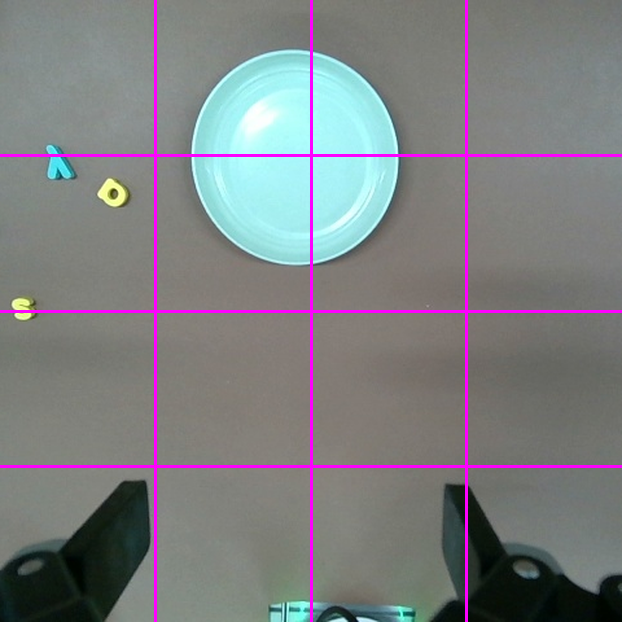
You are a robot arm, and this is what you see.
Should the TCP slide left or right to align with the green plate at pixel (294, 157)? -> left
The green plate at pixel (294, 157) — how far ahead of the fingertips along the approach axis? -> ~358 mm
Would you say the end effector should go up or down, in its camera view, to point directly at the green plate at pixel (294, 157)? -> up
